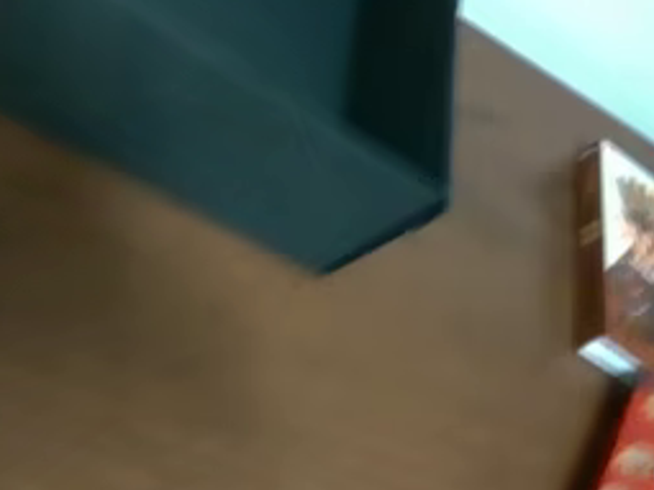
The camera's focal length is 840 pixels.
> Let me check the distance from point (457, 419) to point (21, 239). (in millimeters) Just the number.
215
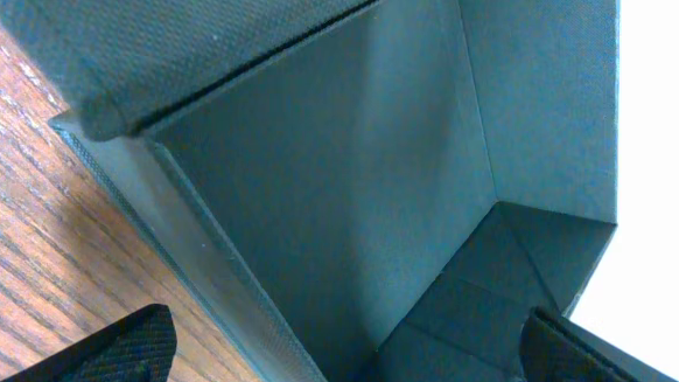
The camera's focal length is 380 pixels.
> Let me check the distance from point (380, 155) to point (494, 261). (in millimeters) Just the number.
107
